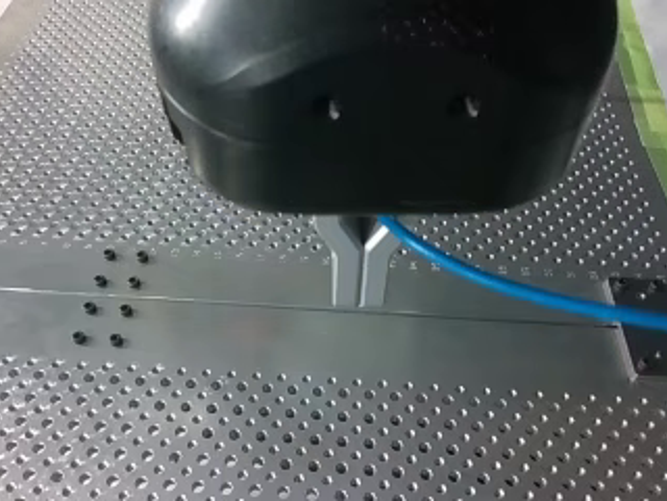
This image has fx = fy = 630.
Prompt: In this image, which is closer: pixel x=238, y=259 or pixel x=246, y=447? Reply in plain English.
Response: In this photo, of pixel x=238, y=259 and pixel x=246, y=447, the one closer to the camera is pixel x=246, y=447.

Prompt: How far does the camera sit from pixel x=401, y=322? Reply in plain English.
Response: The distance between the camera and pixel x=401, y=322 comes out to 53.8 cm.

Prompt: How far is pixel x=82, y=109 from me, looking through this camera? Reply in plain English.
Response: Along the camera's viewing axis, pixel x=82, y=109 is 71.9 cm out.

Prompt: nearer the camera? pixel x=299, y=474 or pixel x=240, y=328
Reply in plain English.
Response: Weighing pixel x=299, y=474 against pixel x=240, y=328 for camera distance, the nearer is pixel x=299, y=474.

